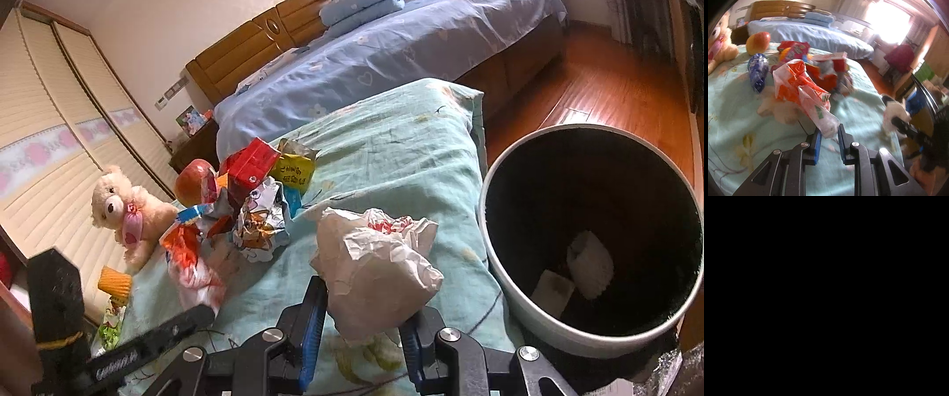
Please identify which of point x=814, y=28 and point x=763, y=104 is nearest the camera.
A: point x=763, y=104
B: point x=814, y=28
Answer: A
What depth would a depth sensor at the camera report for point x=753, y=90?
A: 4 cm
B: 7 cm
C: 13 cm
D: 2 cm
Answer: C
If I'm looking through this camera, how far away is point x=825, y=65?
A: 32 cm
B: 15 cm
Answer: B
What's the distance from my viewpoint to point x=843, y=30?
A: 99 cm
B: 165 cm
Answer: B
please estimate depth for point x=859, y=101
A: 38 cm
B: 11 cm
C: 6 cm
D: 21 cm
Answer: D
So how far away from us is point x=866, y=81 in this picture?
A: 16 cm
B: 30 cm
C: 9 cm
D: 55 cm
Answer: B
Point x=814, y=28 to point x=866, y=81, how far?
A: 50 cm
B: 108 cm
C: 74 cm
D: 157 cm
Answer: A
